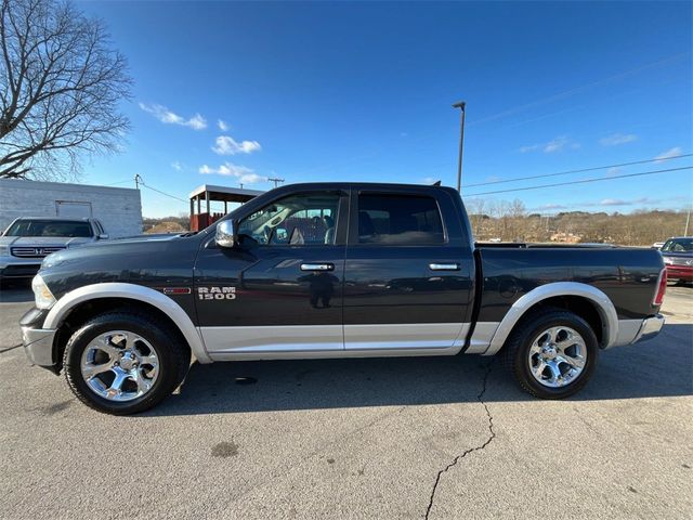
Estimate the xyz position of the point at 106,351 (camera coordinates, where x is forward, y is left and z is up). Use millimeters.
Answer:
(2691, 1982, -756)

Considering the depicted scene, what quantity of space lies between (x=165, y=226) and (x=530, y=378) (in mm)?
47734

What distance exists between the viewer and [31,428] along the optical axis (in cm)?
250

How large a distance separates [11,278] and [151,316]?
797 centimetres

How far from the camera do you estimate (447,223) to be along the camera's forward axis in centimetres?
295

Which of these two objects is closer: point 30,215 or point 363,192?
point 363,192

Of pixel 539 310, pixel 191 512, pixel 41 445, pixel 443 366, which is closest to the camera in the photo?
pixel 191 512

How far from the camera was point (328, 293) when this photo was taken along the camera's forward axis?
9.01 feet

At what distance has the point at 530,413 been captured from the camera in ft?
9.25

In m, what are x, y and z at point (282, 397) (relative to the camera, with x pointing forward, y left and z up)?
(3.01, 0.59, -1.26)

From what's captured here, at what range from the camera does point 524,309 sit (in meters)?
2.91

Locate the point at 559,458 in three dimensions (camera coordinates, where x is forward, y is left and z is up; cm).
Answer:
(226, -147, -138)

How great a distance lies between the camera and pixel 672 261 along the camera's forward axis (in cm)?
1011

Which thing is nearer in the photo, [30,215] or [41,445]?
[41,445]

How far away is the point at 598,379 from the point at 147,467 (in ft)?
13.7

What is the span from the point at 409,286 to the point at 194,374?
247 centimetres

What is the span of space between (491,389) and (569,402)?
664 mm

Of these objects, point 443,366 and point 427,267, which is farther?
point 443,366

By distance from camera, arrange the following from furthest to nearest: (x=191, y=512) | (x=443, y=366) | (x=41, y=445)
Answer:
1. (x=443, y=366)
2. (x=41, y=445)
3. (x=191, y=512)

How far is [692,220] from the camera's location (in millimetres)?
34688

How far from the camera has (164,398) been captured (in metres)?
2.75

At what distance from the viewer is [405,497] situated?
1.91 metres

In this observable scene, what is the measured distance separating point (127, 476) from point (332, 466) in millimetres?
1293
